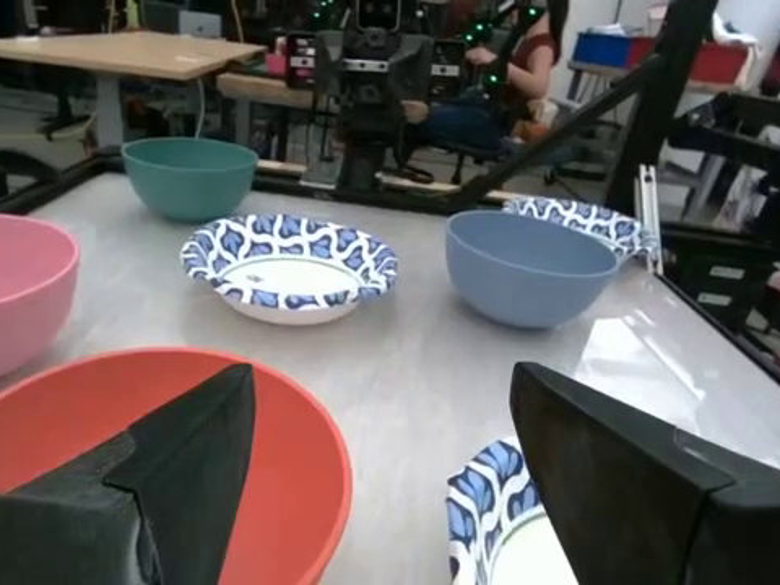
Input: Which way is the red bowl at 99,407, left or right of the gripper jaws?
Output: left
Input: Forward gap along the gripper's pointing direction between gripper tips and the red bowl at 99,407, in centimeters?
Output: 11.3 cm
